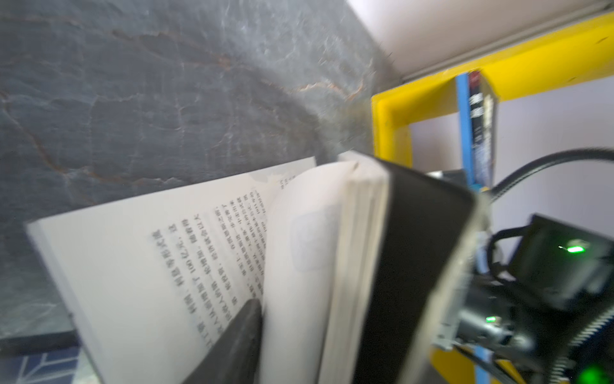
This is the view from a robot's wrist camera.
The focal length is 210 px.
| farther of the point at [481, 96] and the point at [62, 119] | the point at [481, 96] |
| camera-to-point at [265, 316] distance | 0.09 m |
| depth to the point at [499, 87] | 0.36 m |
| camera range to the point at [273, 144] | 0.21 m |
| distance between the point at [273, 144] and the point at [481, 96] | 0.29 m |
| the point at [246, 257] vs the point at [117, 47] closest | the point at [117, 47] |
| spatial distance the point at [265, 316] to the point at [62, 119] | 0.14 m |
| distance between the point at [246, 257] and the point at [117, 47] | 0.15 m |
